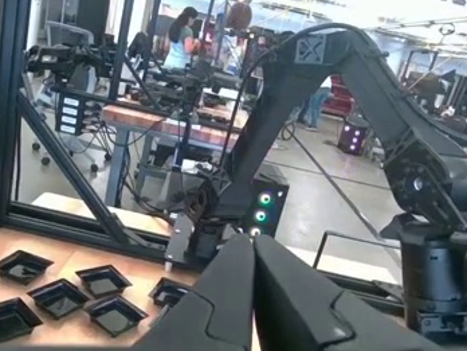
Input: What's the minimum gripper opening that fits around the glossy black raised-rim square plate located at (59, 297)? (in centimeters) Roughly is fine.
Output: 6 centimeters
Input: Report the point-to-point distance between the small square plate located at (104, 281) and the glossy black raised-rim square plate located at (59, 297). (in centimeters) Roughly is fine.
Output: 8 centimeters
